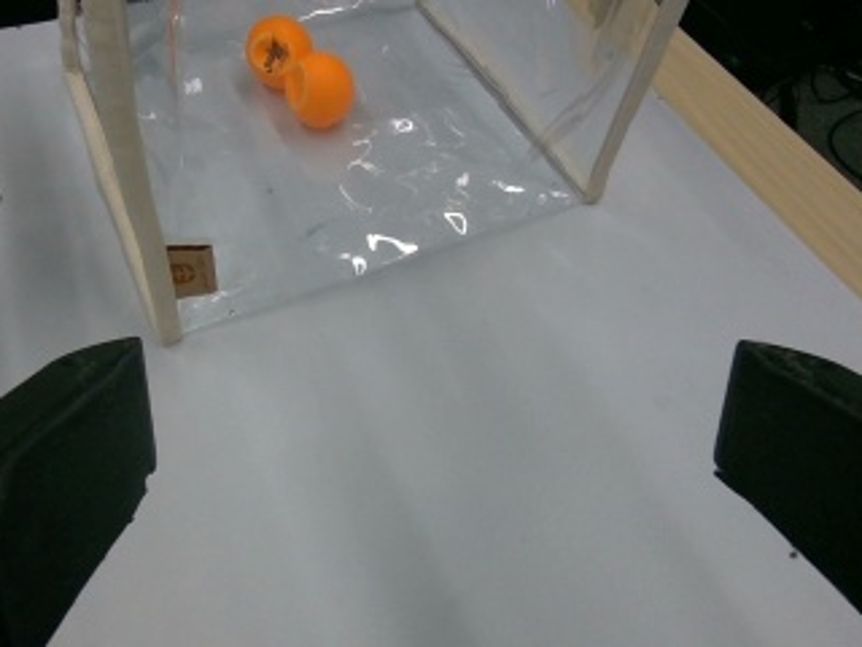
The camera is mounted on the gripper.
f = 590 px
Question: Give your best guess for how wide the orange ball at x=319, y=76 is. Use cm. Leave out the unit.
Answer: 3.7

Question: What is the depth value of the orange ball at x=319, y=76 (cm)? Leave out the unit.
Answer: 33.1

